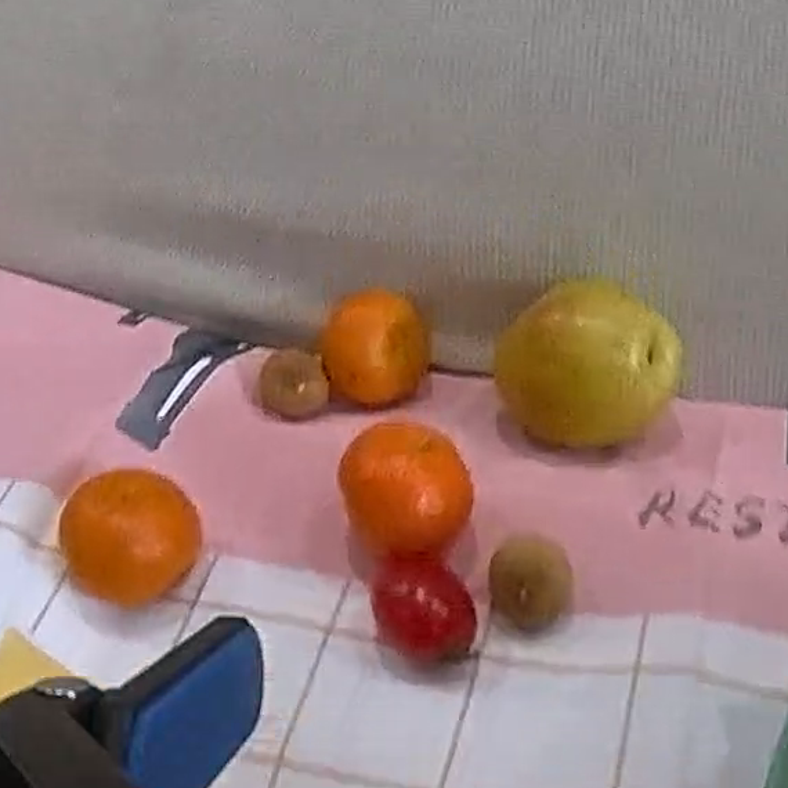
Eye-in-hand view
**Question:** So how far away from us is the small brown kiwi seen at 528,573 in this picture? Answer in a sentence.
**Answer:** Measured from the camera, the small brown kiwi seen at 528,573 is 0.31 m away.

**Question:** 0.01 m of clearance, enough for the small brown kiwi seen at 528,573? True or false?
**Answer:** false

